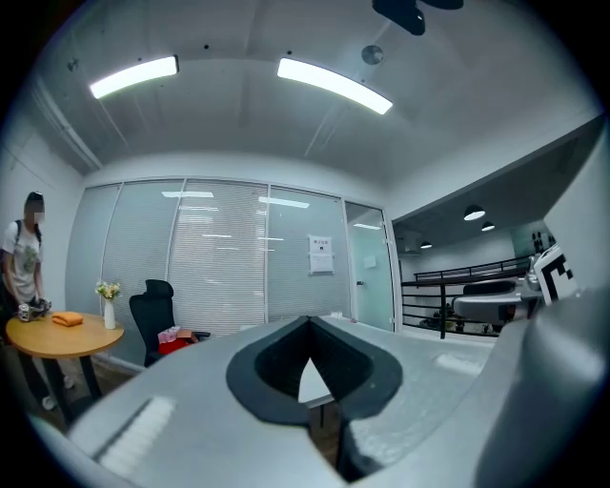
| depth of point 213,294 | 4.1 feet |
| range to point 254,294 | 4.6 feet |
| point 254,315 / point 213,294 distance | 1.5 feet |
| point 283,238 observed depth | 5.4 feet |
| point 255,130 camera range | 6.0 feet |
